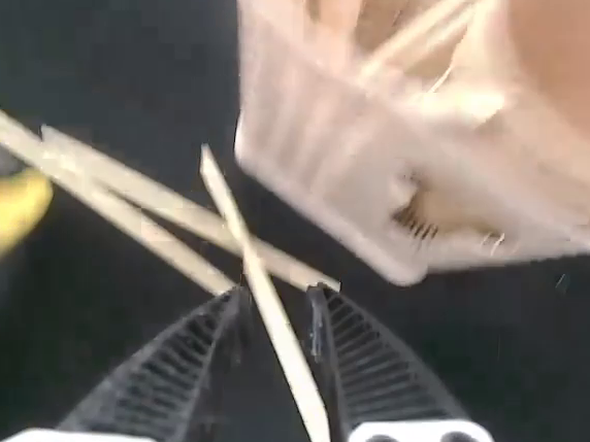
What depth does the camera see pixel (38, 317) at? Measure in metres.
~0.241 metres

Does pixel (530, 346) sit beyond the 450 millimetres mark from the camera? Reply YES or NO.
NO

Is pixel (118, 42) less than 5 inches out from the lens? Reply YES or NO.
NO

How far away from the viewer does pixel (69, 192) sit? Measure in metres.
~0.251 metres

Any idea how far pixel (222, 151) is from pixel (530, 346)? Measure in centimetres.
~21.4 centimetres

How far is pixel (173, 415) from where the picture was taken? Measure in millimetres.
~84 millimetres

